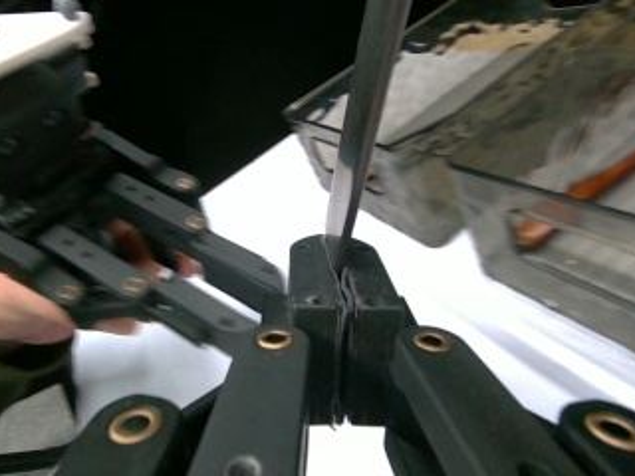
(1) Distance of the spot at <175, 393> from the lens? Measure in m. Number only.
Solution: 0.274
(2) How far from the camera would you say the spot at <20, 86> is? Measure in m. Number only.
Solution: 0.144
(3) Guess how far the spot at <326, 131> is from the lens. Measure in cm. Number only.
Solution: 29.3
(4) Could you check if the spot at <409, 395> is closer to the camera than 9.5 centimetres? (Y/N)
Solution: Y.
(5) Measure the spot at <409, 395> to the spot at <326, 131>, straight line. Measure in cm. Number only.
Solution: 24.6
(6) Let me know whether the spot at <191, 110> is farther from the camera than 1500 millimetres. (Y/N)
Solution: N.
